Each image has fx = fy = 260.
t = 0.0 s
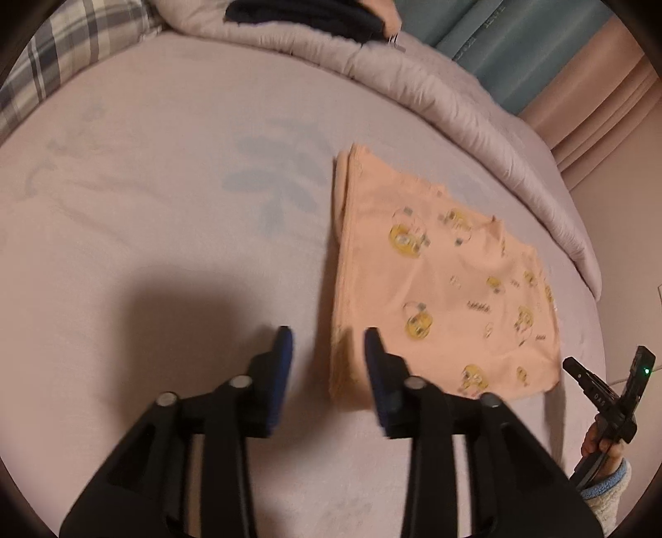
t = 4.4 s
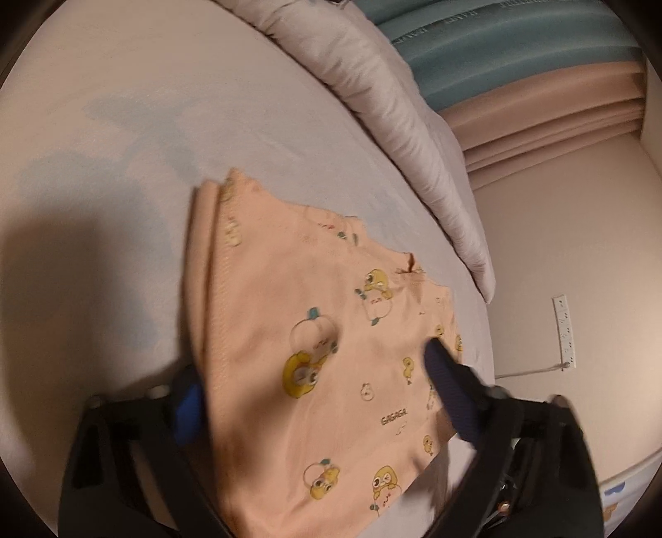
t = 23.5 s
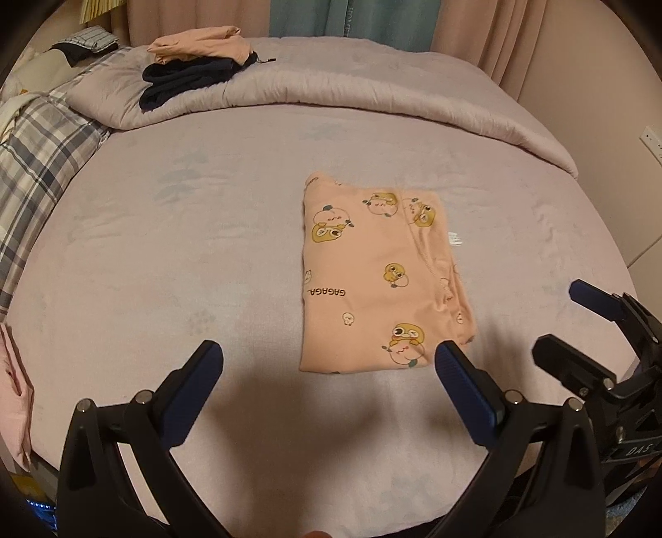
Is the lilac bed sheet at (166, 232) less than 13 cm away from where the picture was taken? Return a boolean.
false

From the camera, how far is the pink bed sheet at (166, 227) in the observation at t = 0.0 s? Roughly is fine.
13 cm

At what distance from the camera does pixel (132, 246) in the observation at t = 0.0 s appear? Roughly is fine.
12 cm

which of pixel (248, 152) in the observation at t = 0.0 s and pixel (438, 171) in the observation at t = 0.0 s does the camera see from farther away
pixel (438, 171) in the observation at t = 0.0 s

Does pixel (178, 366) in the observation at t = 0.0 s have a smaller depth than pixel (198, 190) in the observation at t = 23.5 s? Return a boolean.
true

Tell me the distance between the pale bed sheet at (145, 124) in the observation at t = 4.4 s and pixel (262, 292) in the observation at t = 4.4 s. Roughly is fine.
10 cm

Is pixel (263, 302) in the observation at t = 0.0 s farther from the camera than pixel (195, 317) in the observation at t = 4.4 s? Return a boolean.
true

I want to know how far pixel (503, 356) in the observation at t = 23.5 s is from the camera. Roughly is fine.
23 cm

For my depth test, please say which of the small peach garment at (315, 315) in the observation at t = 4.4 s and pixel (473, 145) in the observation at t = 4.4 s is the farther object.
pixel (473, 145) in the observation at t = 4.4 s

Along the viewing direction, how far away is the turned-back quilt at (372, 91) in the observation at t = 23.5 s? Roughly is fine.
45 cm

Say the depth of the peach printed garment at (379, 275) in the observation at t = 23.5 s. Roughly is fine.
26 cm

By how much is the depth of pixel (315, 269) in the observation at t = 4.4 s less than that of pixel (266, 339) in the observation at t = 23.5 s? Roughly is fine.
8 cm

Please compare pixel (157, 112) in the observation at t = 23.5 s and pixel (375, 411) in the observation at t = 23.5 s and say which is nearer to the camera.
pixel (375, 411) in the observation at t = 23.5 s

